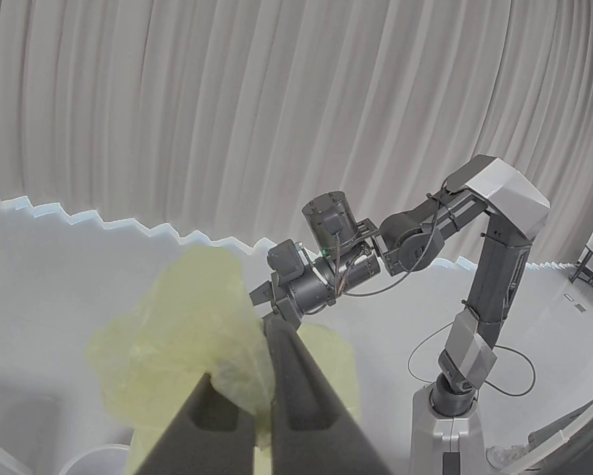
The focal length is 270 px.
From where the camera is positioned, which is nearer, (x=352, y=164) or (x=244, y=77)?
(x=244, y=77)

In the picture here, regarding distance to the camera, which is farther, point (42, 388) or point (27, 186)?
point (27, 186)

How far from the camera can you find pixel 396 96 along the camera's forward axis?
4.020 ft

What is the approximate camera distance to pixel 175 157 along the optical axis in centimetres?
121.3

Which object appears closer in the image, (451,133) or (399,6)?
(399,6)

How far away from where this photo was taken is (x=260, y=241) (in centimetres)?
156.3

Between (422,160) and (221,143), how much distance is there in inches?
43.16

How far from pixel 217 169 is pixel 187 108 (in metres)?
0.333

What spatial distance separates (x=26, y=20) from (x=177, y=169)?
1.106 m

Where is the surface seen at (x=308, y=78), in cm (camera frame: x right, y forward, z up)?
(7.3, 112.3, 71.8)

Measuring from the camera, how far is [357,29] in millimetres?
1029

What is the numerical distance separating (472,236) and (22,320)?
8.363 ft

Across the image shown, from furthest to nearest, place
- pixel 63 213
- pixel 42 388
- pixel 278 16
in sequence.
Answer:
1. pixel 63 213
2. pixel 278 16
3. pixel 42 388

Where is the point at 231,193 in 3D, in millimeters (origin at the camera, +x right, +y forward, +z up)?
(-330, 1359, 220)

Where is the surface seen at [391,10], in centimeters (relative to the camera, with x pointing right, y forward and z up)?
(49.5, 98.6, 102.9)

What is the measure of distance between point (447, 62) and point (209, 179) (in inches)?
54.28

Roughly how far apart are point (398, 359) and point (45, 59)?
2118mm

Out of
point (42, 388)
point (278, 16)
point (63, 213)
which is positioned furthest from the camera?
point (63, 213)

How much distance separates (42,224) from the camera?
3.552 feet

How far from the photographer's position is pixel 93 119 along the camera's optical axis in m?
1.007

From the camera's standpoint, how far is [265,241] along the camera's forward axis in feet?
5.262

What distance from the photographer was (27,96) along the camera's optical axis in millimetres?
790

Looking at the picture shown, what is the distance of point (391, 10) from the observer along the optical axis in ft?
3.240
